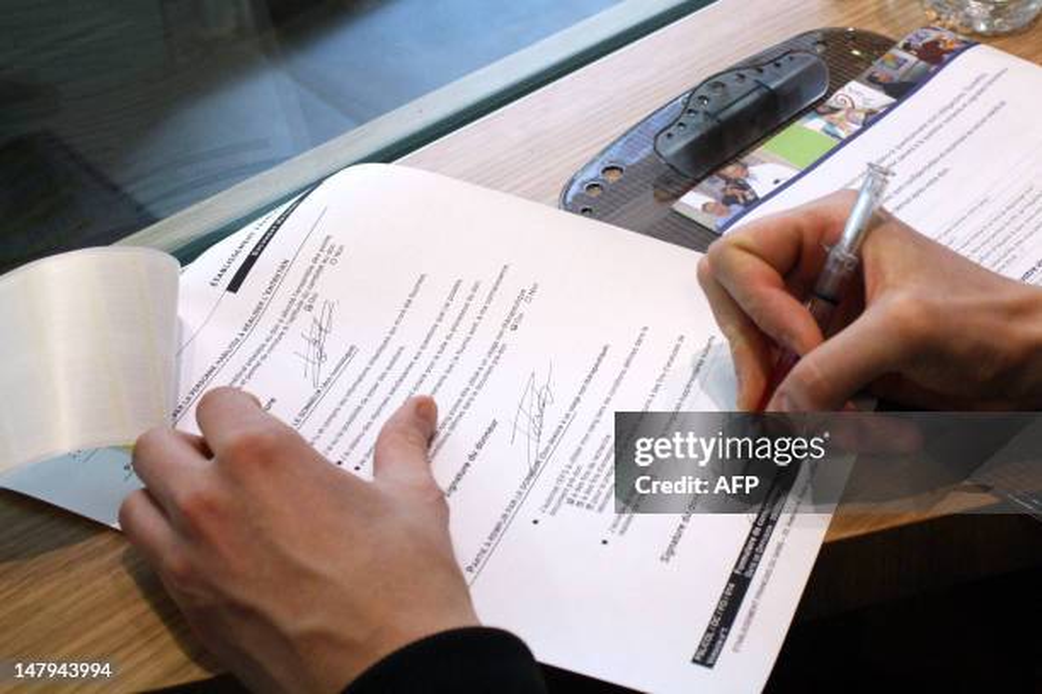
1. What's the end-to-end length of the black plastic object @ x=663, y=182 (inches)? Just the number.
7.6
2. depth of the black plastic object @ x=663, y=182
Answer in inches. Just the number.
36.8
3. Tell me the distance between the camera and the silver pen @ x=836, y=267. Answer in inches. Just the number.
31.3
